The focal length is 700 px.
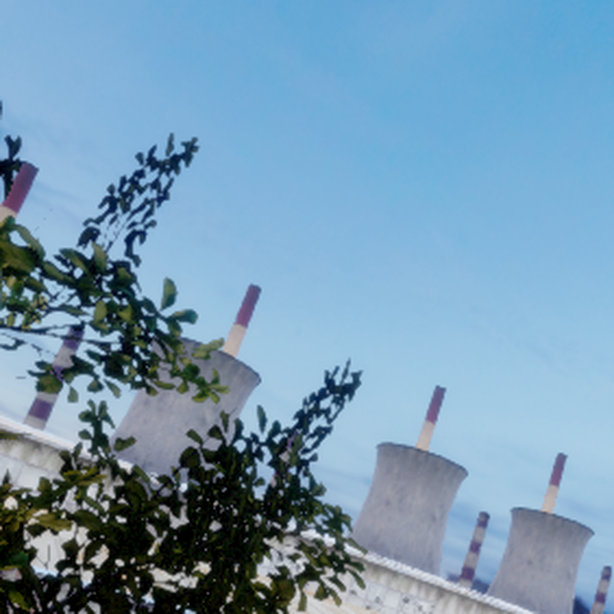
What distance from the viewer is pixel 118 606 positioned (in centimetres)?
373

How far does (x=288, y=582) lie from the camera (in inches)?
193

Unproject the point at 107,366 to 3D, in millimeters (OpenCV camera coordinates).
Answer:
(-1411, 512, 5311)

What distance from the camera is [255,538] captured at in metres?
2.56

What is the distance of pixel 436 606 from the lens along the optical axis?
36.5m

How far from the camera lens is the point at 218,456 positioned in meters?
5.04

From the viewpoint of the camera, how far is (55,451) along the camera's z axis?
30.8 metres

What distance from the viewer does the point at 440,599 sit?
121ft

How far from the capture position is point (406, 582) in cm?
3610

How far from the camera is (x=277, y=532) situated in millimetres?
4493
